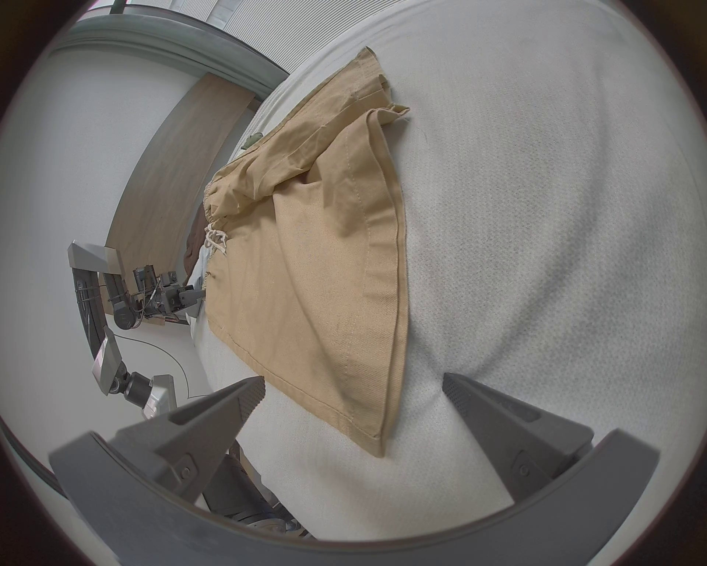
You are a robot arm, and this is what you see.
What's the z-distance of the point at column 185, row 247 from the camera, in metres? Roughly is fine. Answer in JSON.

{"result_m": 0.77}

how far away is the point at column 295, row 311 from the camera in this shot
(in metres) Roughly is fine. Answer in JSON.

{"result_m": 0.14}

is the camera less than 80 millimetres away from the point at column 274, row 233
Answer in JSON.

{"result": false}

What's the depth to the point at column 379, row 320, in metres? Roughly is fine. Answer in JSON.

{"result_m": 0.09}

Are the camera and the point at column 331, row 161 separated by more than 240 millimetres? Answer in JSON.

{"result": false}

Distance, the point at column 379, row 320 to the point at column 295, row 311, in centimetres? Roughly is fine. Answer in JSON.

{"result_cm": 8}

